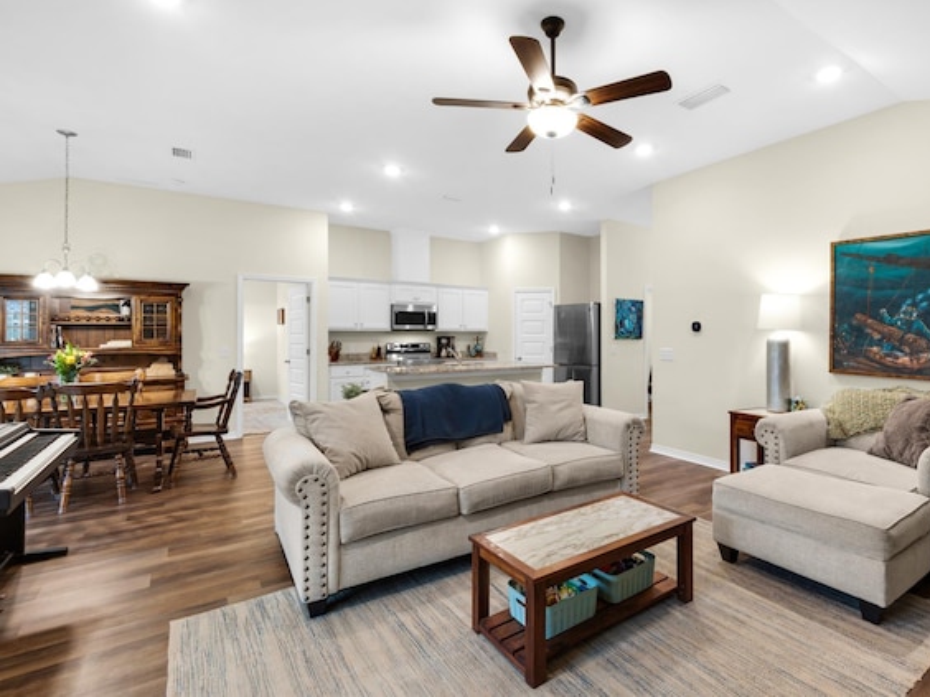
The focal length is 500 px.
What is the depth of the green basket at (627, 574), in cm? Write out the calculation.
Edge pixels: (598, 590), (655, 566)
Actual size ≈ 28.1 cm
Apparent size = sqrt((655 - 598)^2 + (590 - 566)^2) = 62 px
Distance from the camera = focal length * actual size / apparent size = 500 * 28.1 / 62 = 226.6 cm
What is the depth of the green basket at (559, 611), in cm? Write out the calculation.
Edge pixels: (507, 605), (597, 605)
Actual size ≈ 37.0 cm
Apparent size = 597 - 507 = 90 px
Distance from the camera = focal length * actual size / apparent size = 500 * 37.0 / 90 = 205.6 cm
